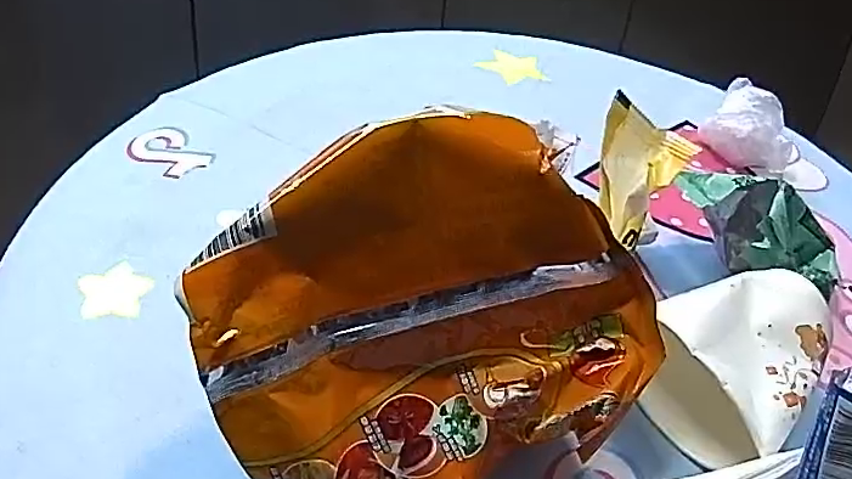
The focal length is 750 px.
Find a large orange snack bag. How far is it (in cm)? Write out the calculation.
Pixel: (426, 308)
Opposite edges: (205, 386), (617, 241)
Apparent size = sqrt((617 - 205)**2 + (386 - 241)**2) = 437 px
True size ~ 14.5 cm
Distance from the camera = focal length * true size / apparent size = 750 * 14.5 / 437 = 24.9 cm
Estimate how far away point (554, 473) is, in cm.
27.9
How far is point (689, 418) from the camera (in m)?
0.28
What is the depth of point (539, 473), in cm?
27.9
